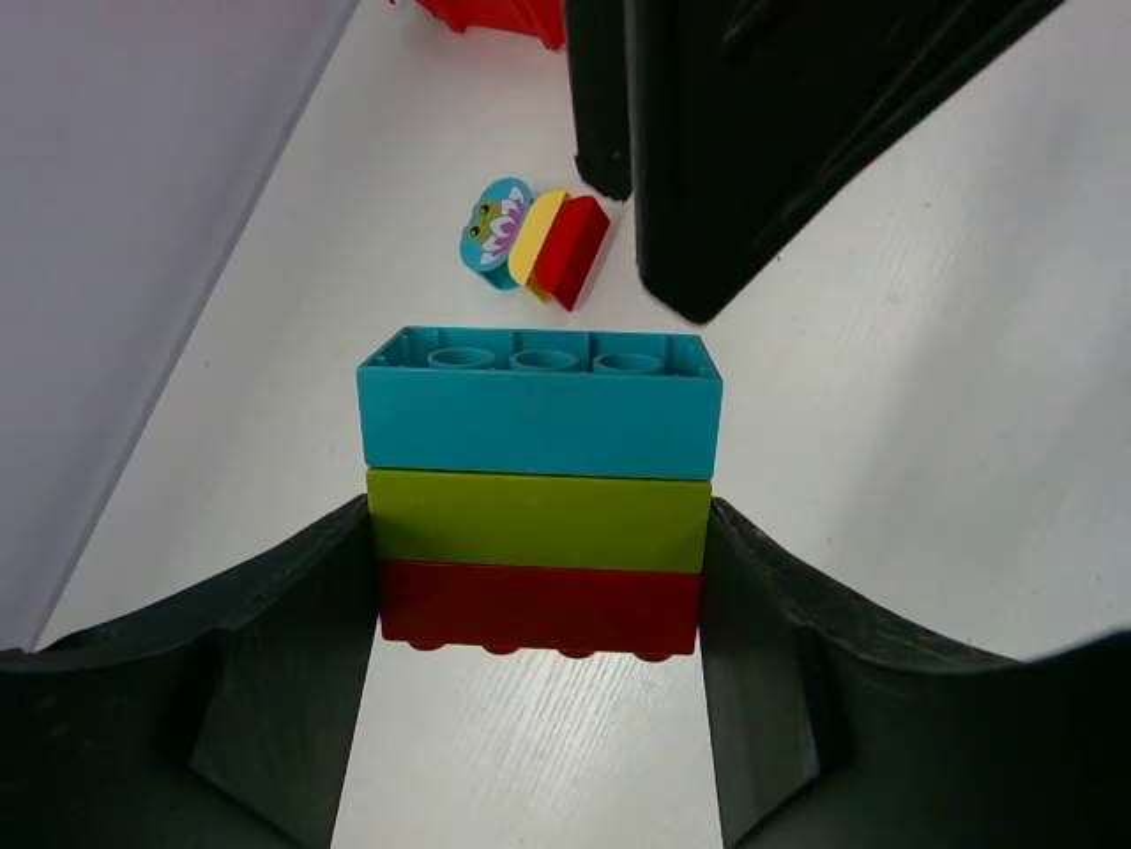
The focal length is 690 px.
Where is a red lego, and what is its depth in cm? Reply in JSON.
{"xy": [500, 609], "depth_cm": 13.4}
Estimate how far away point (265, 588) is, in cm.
9.4
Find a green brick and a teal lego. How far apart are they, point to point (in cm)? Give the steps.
Green brick: pixel (446, 517), depth: about 12.8 cm
Teal lego: pixel (456, 398), depth: about 11.9 cm
Gap in the image plane: about 2.2 cm
Depth gap = 12.8 - 11.9 = 0.9 cm
Straight-line distance = sqrt(gap in the image plane^2 + depth gap^2) = sqrt(2.2^2 + 0.9^2) = 2.4 cm
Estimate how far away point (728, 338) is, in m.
0.39
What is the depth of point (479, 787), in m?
0.39
